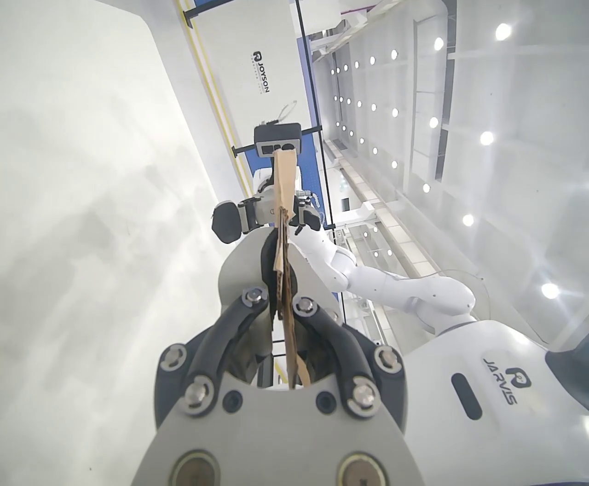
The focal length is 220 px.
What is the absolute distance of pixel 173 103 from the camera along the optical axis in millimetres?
475

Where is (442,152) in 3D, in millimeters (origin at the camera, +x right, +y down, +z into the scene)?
(3441, -2013, 4520)

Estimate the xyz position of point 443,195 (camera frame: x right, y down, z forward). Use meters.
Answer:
(3.487, -1.110, 4.593)

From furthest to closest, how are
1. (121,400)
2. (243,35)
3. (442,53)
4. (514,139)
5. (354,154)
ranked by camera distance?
1. (354,154)
2. (442,53)
3. (514,139)
4. (243,35)
5. (121,400)

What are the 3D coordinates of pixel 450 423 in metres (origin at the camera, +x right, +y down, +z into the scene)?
(0.262, 0.273, 0.313)

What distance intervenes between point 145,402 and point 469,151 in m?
5.41

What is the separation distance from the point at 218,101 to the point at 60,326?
3.04m

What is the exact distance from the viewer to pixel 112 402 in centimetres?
22.8

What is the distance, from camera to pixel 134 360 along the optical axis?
0.27 m

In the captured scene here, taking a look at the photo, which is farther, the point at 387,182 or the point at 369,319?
the point at 387,182

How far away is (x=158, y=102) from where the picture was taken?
0.42 metres

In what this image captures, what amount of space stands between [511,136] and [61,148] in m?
4.99

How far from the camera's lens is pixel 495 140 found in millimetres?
3311

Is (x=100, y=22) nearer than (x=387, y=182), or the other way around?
(x=100, y=22)

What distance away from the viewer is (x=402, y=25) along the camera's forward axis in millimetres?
4296

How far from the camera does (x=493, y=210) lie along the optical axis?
363.8 centimetres

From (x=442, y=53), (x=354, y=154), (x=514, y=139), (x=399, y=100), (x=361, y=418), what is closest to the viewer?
(x=361, y=418)

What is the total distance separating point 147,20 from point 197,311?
6.978 ft

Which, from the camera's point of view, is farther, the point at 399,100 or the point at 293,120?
the point at 399,100

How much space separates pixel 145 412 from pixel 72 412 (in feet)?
0.34

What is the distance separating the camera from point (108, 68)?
0.30m

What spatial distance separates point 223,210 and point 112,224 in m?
0.14

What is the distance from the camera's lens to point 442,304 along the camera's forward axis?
499 mm
